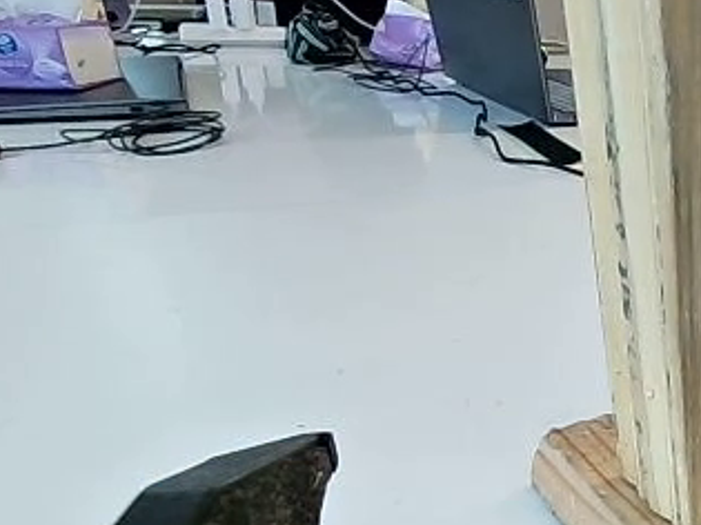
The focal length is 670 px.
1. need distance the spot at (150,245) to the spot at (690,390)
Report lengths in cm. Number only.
39.2
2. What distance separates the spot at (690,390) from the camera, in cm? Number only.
14.8
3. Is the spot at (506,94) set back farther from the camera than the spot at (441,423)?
Yes
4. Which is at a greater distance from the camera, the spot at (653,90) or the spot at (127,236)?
spot at (127,236)
